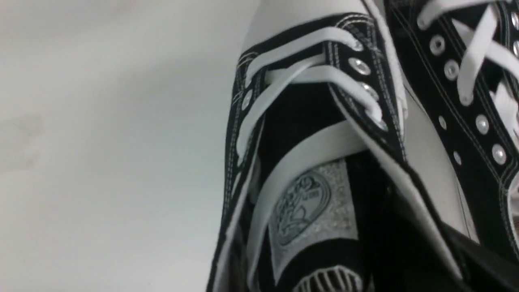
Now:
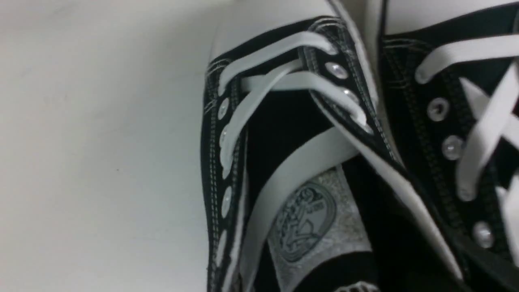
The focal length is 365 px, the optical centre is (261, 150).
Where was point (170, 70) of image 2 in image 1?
[213, 45]
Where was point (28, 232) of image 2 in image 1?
[115, 186]
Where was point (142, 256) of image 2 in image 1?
[209, 194]
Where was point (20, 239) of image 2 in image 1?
[109, 193]
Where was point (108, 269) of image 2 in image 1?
[183, 208]
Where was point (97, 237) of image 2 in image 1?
[171, 184]
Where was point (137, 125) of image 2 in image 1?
[192, 92]
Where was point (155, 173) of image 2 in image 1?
[211, 129]
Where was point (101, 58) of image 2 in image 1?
[157, 41]
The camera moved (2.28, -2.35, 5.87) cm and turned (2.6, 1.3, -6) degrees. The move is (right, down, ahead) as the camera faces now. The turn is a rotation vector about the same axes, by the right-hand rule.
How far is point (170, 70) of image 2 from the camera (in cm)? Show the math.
In image 1: (213, 45)
Lens distortion: small
With the camera's turn undone = (213, 45) rotated by (-2.6, -1.3, 6) degrees = (215, 58)
Disparity in x = 215 - 170 = 45 px
Pixels from centre = 215 - 261 = -46 px
Depth = (focal length * move right - pixels from centre * move ahead) / disparity = (365 * 2.28 - (-46) * 5.87) / 45 = (832.2 - (-270.02)) / 45 = 1102.22 / 45 = 24.5 cm
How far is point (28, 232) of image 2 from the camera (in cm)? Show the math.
In image 1: (115, 186)
Lens distortion: small
With the camera's turn undone = (115, 186) rotated by (-2.6, -1.3, 6) degrees = (101, 187)
Disparity in x = 101 - 28 = 73 px
Pixels from centre = 101 - 261 = -160 px
Depth = (focal length * move right - pixels from centre * move ahead) / disparity = (365 * 2.28 - (-160) * 5.87) / 73 = (832.2 - (-939.2)) / 73 = 1771.4 / 73 = 24.3 cm
